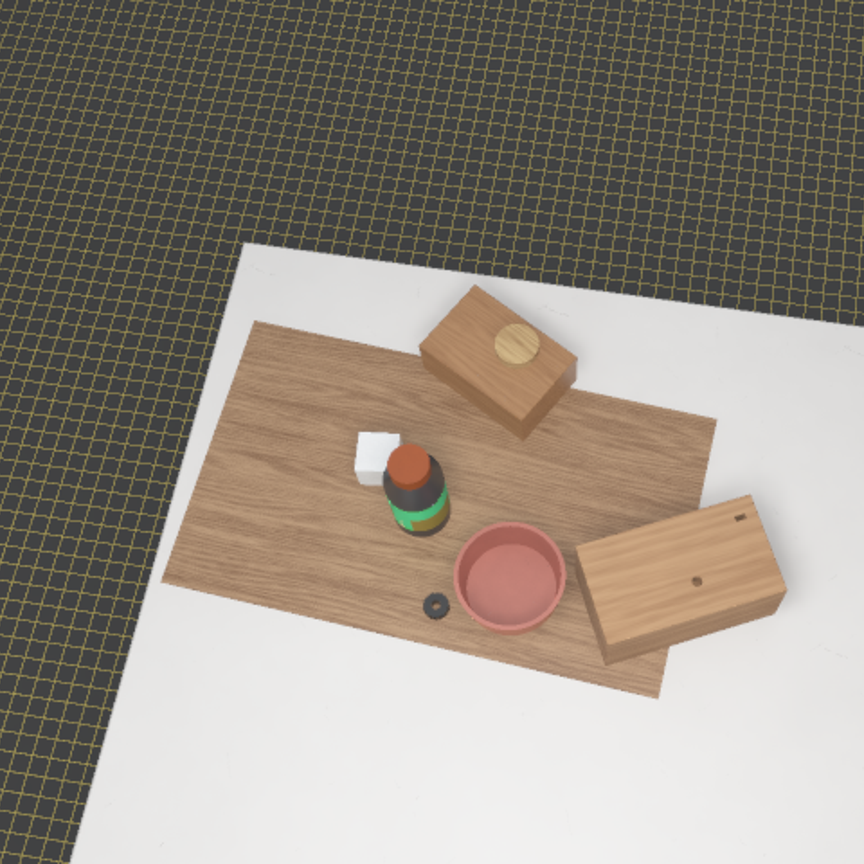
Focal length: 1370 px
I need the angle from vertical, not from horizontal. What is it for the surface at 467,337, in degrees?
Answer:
90°
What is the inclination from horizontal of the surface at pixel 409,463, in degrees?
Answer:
0°
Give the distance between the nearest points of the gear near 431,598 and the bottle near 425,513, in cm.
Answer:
4.7 cm
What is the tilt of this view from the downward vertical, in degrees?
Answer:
23°
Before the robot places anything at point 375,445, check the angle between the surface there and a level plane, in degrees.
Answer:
0°
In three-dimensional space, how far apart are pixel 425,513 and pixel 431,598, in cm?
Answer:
6.7 cm
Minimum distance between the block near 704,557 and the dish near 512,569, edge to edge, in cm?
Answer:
0.8 cm
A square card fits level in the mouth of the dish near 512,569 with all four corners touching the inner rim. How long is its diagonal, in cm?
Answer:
7.5 cm
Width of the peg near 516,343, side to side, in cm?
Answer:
3.4 cm
